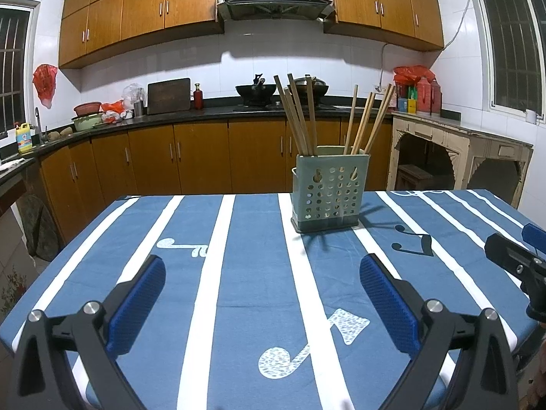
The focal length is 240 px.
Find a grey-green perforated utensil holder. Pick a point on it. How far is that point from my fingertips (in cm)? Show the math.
Where the fingertips would meet: pixel (263, 253), depth ≈ 13.1 cm
Grey-green perforated utensil holder: pixel (327, 199), depth ≈ 40.1 cm
Ahead = object depth - fingertip depth = 40.1 - 13.1 = 27.0 cm
Right of the fingertips ≈ 11.0 cm
Down from the fingertips ≈ -2.2 cm
Total distance = √(ahead² + right² + down²) = √(27.0² + 11.0² + (-2.2)²) = 29.2 cm
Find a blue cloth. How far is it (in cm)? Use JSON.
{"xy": [256, 395], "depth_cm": 15.7}
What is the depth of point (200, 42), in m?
1.733
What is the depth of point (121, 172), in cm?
158.0
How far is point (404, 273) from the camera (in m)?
0.296
